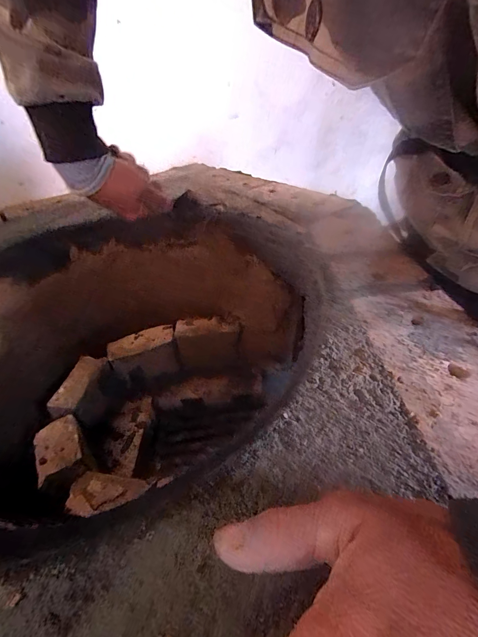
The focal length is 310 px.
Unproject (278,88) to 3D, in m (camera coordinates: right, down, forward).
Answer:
(0.136, -0.803, 1.084)

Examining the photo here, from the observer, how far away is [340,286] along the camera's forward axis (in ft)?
1.19

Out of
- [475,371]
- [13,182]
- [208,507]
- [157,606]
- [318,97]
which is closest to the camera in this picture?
[157,606]

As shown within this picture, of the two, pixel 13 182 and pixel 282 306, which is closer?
pixel 282 306

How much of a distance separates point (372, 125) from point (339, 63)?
5.154 feet

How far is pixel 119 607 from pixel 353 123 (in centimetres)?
166.5

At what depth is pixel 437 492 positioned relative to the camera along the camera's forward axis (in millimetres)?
185

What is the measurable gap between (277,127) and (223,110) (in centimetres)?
25.2

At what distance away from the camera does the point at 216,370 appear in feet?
2.26

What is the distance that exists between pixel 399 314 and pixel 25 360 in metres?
0.65

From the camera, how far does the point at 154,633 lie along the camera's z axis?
0.14m

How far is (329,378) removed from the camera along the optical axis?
260 mm

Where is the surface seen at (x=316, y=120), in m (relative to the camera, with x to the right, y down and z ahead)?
(0.310, -0.791, 1.245)

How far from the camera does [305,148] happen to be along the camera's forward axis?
127.5 cm

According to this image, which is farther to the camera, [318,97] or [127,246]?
[318,97]

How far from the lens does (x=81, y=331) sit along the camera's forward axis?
685 mm

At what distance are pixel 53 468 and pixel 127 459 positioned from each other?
143mm

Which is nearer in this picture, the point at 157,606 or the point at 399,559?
the point at 399,559

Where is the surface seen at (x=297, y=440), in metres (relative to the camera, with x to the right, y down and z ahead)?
(0.041, 0.085, 0.217)

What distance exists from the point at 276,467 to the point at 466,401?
0.15m

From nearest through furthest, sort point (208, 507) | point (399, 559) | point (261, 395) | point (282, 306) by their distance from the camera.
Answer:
point (399, 559)
point (208, 507)
point (282, 306)
point (261, 395)

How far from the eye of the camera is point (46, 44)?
0.28 metres

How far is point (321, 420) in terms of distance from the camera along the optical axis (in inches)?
9.03
